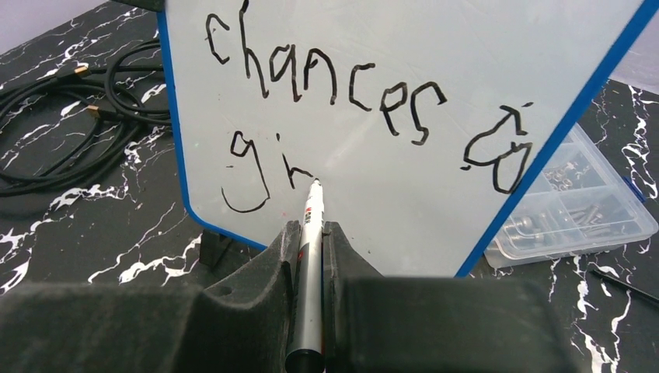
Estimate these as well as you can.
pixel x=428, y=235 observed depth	19.9 cm
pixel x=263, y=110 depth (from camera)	18.6 cm
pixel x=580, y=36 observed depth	12.2 cm
